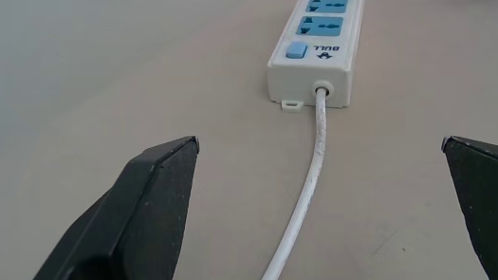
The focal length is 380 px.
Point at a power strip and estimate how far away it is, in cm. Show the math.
Pixel: (316, 49)
Opposite edges: (280, 37), (357, 48)
Apparent span = √((357 − 280)² + (48 − 37)²) = 78 px
Actual span ≈ 5.5 cm
Depth = focal length × actual span / apparent span = 380 × 5.5 / 78 = 26.8 cm
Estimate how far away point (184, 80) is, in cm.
30.1
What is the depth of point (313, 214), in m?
0.189
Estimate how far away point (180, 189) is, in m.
0.088
